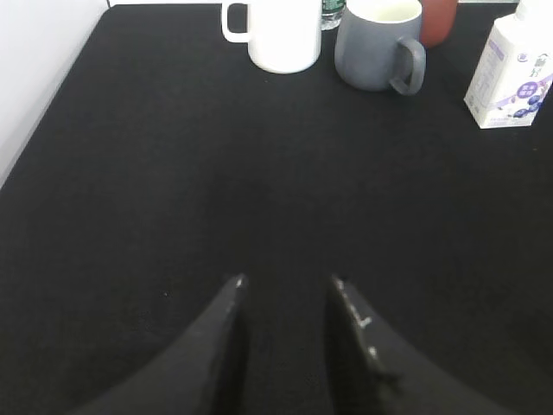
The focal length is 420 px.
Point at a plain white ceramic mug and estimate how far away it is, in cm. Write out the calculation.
Position in the image: (282, 35)
Edge pixels: (225, 36), (320, 36)
Span in the image = 320 - 225 = 95 px
Real span ≈ 11.2 cm
Distance from the camera = focal length * real span / span in the image = 420 * 11.2 / 95 = 49.5 cm
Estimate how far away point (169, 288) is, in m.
0.315
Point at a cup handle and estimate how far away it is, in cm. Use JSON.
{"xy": [417, 52], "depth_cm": 41.2}
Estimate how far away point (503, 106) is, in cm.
41.6
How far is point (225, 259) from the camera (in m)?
0.331
